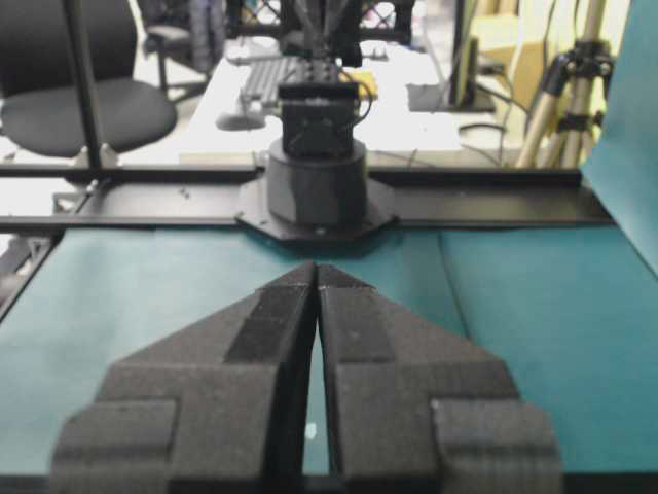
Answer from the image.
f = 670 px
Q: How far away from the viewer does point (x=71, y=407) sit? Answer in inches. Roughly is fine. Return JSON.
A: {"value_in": 3}
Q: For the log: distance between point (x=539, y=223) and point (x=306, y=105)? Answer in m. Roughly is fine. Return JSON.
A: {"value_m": 0.35}
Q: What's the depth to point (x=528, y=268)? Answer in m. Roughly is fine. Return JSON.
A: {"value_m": 0.75}
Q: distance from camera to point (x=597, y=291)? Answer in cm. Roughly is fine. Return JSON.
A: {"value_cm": 72}
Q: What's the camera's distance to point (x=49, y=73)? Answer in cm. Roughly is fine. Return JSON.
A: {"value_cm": 200}
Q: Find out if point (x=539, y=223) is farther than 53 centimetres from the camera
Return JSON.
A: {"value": true}
